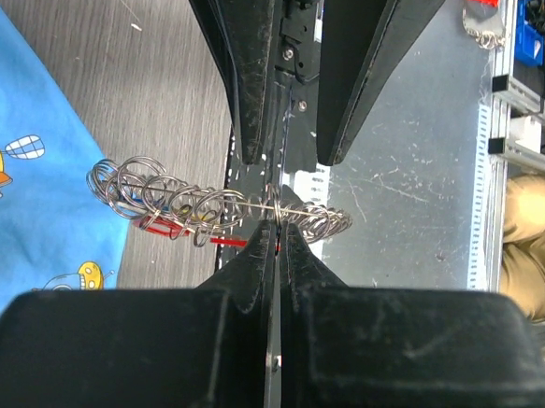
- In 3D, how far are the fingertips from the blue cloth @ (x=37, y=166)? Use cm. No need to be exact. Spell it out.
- nineteen centimetres
